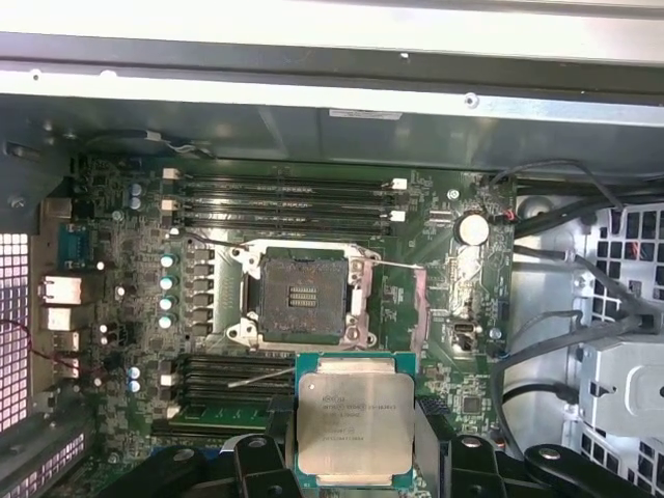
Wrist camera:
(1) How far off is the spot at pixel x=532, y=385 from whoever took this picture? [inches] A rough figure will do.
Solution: 12 in
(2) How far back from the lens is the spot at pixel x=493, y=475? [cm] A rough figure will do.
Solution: 9 cm
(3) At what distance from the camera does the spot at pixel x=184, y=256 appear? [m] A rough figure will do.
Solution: 0.28 m
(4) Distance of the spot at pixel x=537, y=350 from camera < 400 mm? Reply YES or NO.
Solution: YES
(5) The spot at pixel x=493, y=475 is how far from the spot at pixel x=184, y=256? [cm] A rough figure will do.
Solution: 24 cm
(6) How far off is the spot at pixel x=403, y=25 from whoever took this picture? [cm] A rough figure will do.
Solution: 29 cm
